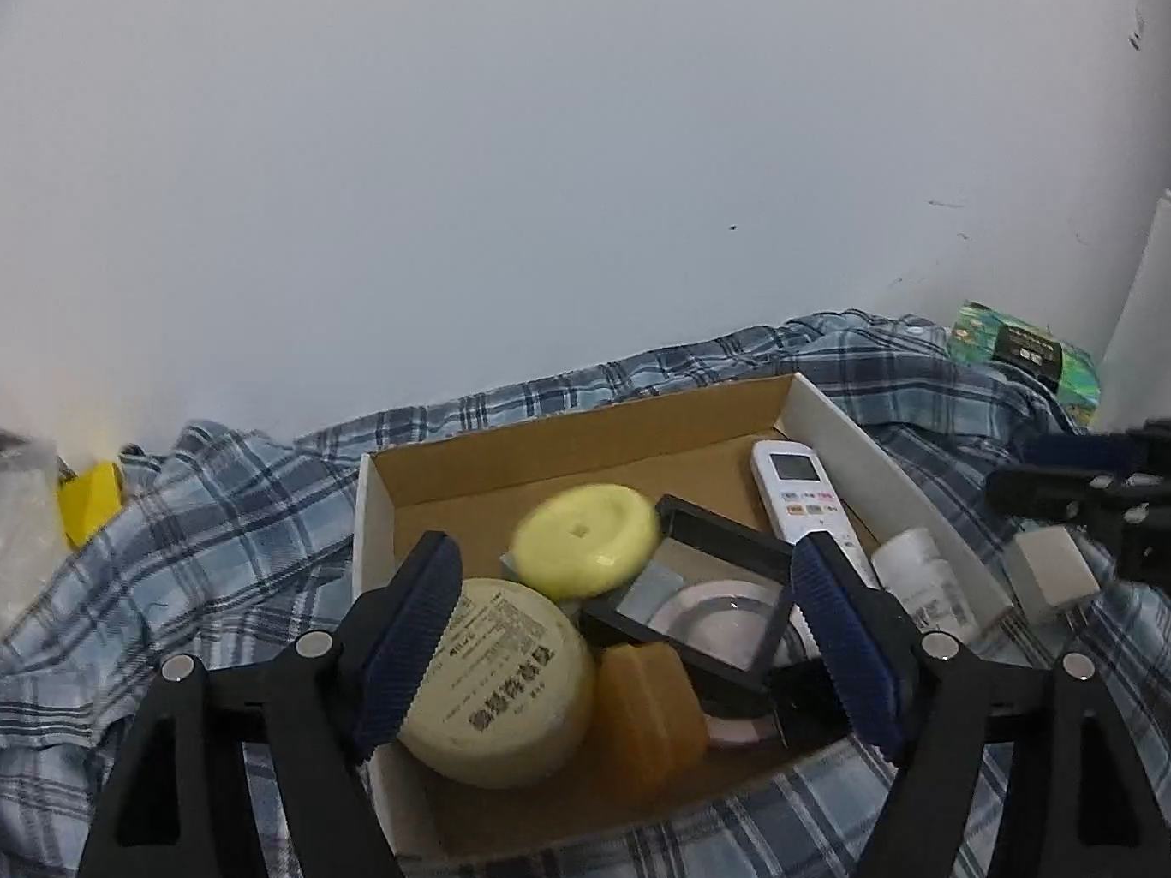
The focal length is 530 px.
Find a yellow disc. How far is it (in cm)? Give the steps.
Pixel: (586, 539)
Edges: (508, 569), (658, 516)
Size in the image = sqrt((658 - 508)**2 + (569 - 516)**2) = 159 px
True size ~ 6.2 cm
Distance from the camera = focal length * true size / size in the image = 530 * 6.2 / 159 = 20.7 cm
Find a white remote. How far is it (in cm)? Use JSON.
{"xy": [799, 504], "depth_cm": 24.1}
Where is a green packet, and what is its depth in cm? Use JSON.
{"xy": [1022, 354], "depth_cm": 30.5}
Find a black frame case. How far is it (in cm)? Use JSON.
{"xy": [697, 590], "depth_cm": 20.2}
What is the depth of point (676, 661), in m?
0.138
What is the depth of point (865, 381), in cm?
31.5
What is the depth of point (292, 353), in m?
0.271
